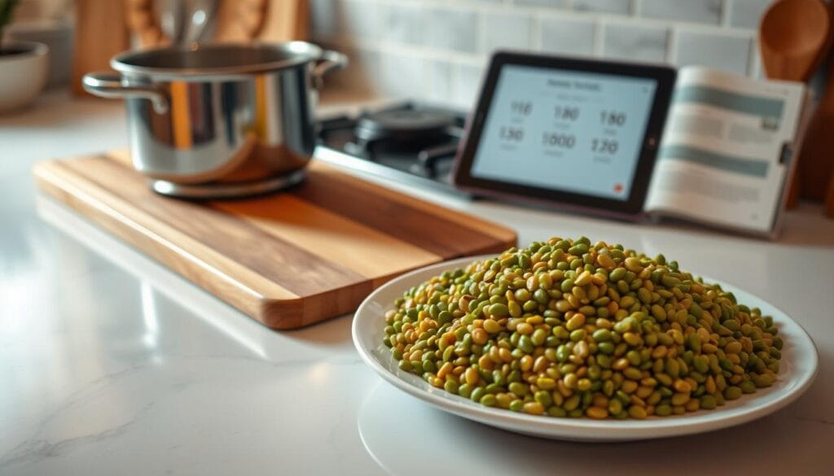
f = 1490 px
<question>How long do you think the pile of lentils is in m?</question>
<answer>Roughly 0.27 meters.</answer>
<question>Would the tablet go between two walls 0.38 meters apart?</question>
<answer>Yes.</answer>
<question>Give an estimate of the overall length of the white bowl at 585,429. Use m.</question>
<answer>Roughly 0.30 meters.</answer>
<question>Of the white bowl at 585,429 and the tablet, which lies nearer to the camera?</question>
<answer>The white bowl.</answer>
<question>In terms of distance to the camera, which is greater: the open book or the pile of lentils?</question>
<answer>The open book.</answer>
